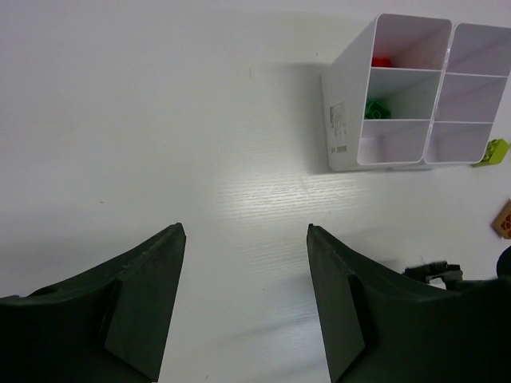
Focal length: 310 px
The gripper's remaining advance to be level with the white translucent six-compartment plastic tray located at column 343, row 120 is 23 centimetres.
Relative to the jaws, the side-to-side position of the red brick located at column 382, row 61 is 17 centimetres to the right.
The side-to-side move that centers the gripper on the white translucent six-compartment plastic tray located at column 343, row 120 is 11 centimetres to the right.
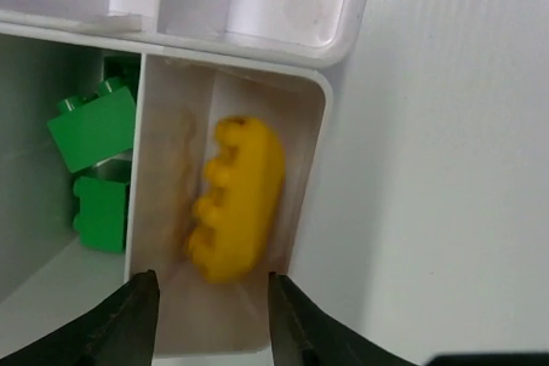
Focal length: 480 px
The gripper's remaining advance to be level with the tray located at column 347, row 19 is 10 centimetres.
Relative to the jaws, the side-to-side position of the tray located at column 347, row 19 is 5 centimetres to the right.
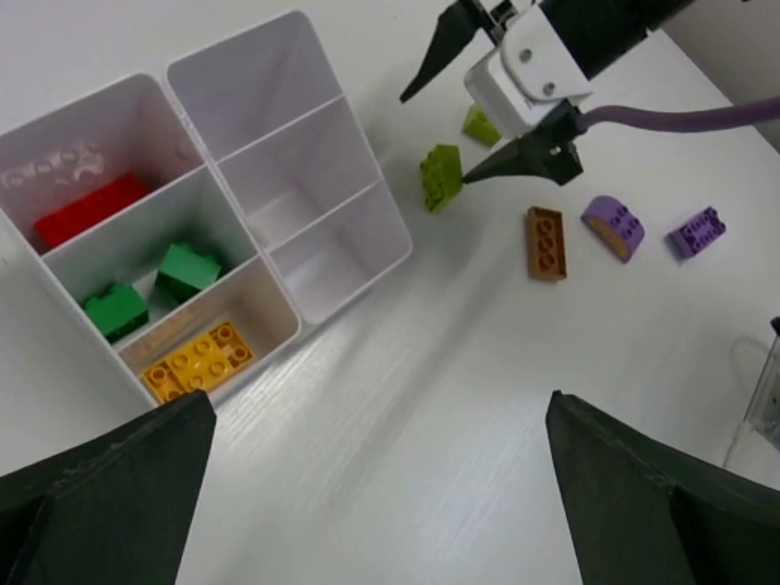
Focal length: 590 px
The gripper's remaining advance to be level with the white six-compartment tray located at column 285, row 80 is 28 centimetres.
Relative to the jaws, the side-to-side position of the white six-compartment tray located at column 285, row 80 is 7 centimetres to the left.
